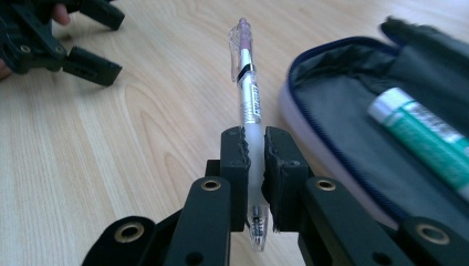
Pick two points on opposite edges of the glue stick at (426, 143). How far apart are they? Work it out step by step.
Physical span: about 2.6 cm
Edges: (417, 155), (445, 123)
Span in pixels = sqrt((445 - 417)^2 + (155 - 123)^2) = 43 px
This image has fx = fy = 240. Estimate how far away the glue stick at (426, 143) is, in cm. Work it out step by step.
Distance = focal length * physical span / span in pixels = 240 * 2.6 / 43 = 14.5 cm
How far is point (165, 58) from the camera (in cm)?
24.5
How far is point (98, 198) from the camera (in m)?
0.159
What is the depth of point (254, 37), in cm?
26.2
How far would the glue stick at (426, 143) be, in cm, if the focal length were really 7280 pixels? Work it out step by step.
Distance = focal length * physical span / span in pixels = 7280 * 2.6 / 43 = 440.2 cm
